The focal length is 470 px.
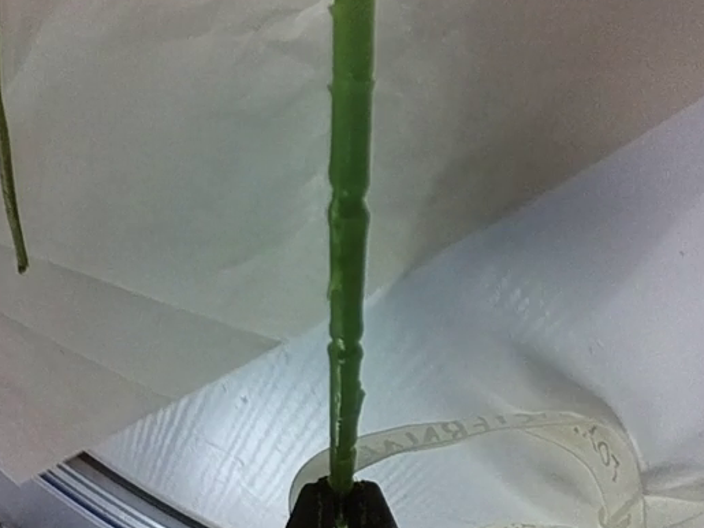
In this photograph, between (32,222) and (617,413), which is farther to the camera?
(32,222)

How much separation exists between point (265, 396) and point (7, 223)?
13.7 cm

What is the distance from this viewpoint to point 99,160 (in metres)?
0.140

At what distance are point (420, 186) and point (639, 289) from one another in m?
0.070

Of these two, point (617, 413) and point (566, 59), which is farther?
point (617, 413)

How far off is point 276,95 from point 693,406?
17.1cm

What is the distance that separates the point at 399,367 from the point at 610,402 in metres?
0.075

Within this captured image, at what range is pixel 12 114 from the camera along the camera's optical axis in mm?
139

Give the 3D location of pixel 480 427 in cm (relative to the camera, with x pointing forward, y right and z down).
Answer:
(15.9, 4.7, 5.9)

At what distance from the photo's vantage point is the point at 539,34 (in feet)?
0.305

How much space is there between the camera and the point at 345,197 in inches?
4.96

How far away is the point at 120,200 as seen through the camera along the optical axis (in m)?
0.146

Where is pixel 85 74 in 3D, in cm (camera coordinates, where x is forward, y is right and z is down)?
(12.4, -8.4, -6.0)

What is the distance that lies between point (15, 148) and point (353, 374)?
0.508ft

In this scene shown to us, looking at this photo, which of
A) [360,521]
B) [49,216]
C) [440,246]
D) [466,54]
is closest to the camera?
[360,521]

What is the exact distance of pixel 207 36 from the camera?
4.36 inches

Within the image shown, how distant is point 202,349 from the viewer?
0.173 m

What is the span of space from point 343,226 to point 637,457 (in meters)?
0.144

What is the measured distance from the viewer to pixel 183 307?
0.537 ft

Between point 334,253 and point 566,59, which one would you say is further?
point 334,253

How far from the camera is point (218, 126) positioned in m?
0.124

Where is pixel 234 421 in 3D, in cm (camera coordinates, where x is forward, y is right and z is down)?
(19.3, -5.1, 6.9)

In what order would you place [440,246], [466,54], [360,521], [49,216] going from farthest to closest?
[49,216]
[440,246]
[466,54]
[360,521]
